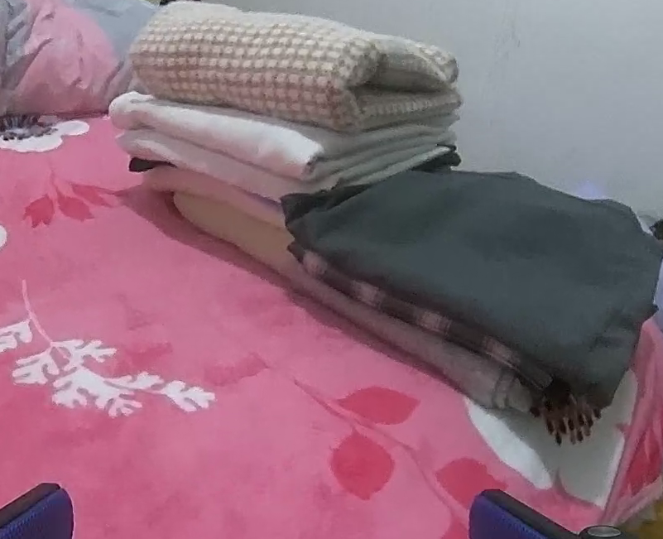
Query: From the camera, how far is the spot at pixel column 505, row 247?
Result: The spot at pixel column 505, row 247 sits about 18.9 inches away.
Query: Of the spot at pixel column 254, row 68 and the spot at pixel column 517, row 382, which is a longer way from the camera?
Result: Probably the spot at pixel column 254, row 68.
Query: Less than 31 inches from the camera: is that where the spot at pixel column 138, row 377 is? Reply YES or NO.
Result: YES
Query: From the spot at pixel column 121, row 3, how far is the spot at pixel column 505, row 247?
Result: approx 37.1 inches
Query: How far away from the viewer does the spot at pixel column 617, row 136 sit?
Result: The depth is 45.9 inches.
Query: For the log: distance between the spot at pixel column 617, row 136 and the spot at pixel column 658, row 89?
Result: Estimated: 5.5 inches.
